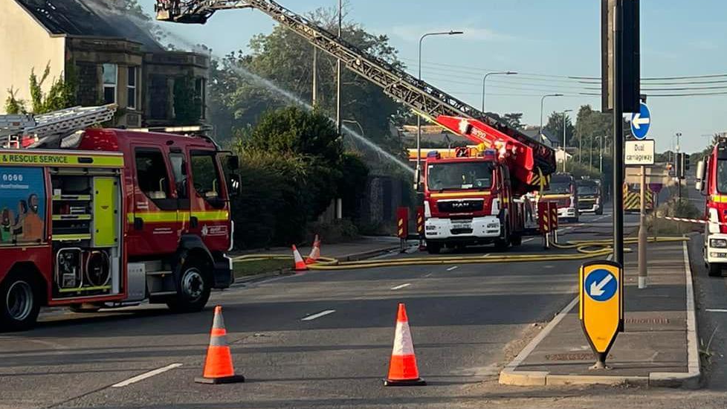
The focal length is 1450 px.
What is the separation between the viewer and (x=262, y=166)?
155 ft

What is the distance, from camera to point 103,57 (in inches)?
2159

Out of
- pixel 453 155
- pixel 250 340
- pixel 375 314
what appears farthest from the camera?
pixel 453 155

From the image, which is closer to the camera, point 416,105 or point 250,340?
point 250,340

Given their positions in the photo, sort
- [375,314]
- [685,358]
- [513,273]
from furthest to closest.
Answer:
1. [513,273]
2. [375,314]
3. [685,358]

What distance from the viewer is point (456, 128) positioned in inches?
1796

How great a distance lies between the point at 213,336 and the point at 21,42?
43.4 m

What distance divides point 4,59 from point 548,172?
70.3 ft

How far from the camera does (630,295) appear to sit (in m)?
23.9

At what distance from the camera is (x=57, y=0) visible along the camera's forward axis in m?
60.3

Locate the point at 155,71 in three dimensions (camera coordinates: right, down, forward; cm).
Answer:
(-819, -525, 5771)

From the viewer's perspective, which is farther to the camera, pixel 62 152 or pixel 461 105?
pixel 461 105

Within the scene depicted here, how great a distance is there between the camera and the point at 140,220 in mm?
22104

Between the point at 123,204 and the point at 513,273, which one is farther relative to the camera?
the point at 513,273

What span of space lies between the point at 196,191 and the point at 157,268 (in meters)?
1.69

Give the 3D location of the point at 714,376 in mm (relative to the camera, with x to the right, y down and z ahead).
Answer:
(3472, 1703, 14143)

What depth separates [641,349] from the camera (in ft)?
51.0

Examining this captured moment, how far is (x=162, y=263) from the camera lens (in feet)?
74.4

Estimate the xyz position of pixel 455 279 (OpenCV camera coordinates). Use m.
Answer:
(1.95, 1.60, 30.58)

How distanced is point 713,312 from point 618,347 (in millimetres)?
6127

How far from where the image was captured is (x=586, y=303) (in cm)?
1381

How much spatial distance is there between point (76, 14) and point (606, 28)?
4718 centimetres

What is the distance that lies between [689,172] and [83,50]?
997 inches
